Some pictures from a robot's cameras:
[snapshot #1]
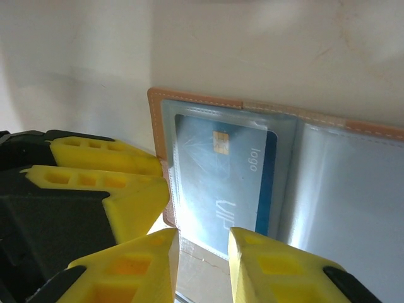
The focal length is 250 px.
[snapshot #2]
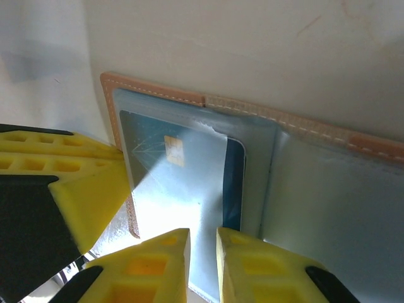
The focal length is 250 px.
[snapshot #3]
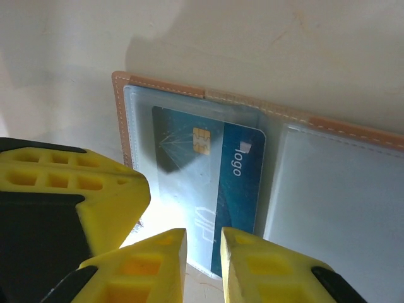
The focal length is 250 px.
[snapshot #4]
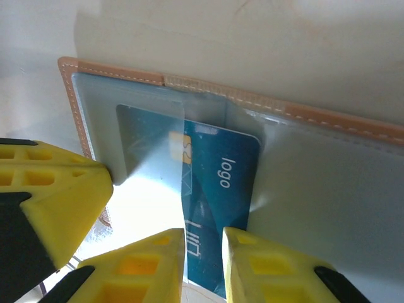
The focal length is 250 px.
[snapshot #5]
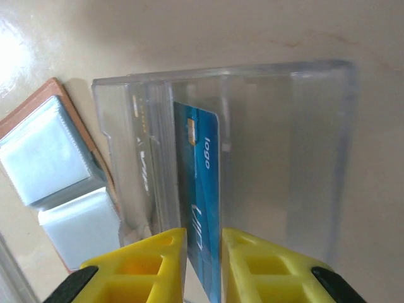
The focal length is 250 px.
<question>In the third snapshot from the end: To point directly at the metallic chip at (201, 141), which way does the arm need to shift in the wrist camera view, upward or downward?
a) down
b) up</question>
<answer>b</answer>
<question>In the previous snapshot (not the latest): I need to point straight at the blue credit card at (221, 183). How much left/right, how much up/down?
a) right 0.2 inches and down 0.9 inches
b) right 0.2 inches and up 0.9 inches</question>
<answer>b</answer>
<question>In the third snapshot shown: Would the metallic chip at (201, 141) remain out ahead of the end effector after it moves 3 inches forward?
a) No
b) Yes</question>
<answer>a</answer>
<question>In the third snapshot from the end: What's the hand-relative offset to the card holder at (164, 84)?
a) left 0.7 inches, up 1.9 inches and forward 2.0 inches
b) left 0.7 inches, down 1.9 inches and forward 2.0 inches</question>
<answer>a</answer>
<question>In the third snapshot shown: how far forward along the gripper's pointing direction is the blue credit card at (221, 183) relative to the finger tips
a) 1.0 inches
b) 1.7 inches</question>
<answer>a</answer>
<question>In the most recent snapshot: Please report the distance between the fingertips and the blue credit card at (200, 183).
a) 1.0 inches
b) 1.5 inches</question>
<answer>a</answer>
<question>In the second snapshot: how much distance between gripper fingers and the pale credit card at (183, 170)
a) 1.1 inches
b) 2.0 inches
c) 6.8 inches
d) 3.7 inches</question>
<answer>a</answer>
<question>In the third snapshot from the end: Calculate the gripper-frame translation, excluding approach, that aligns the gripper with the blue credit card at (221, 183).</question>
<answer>Right 0.3 inches and up 0.4 inches.</answer>
